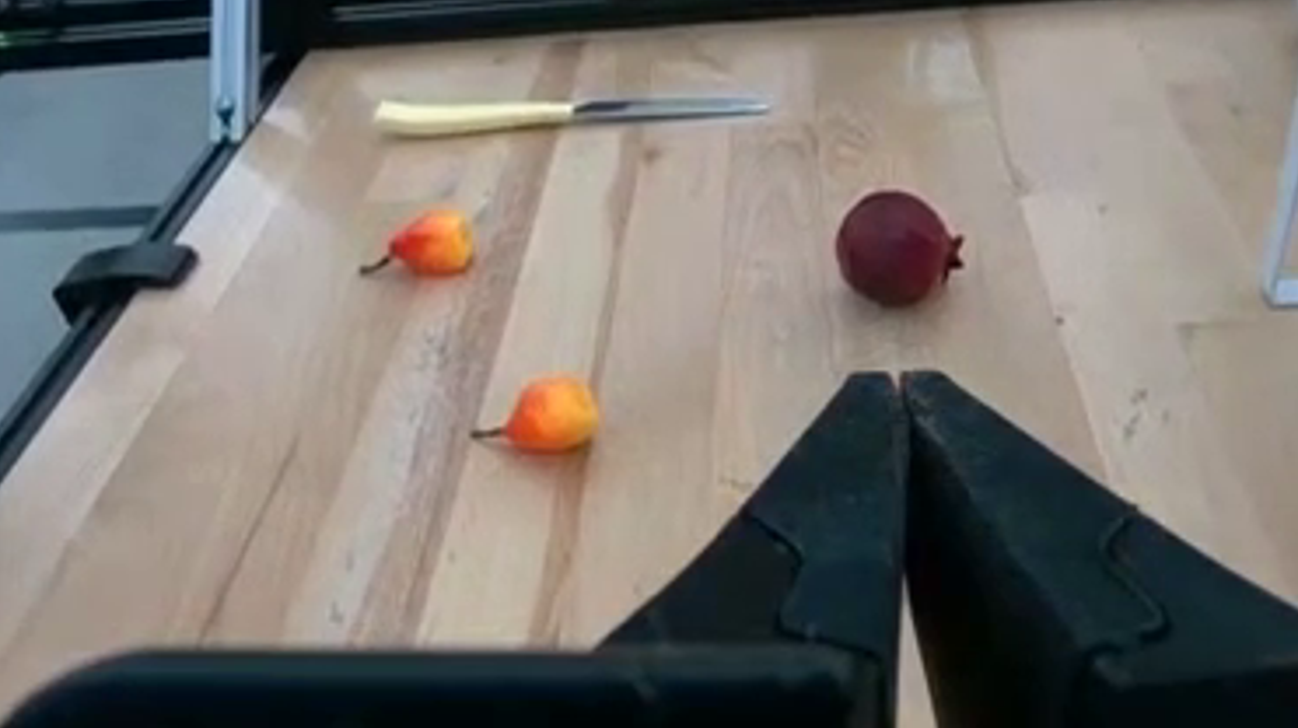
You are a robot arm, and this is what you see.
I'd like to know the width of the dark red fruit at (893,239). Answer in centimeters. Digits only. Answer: 4.8
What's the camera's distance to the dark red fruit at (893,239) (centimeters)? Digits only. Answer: 46.4
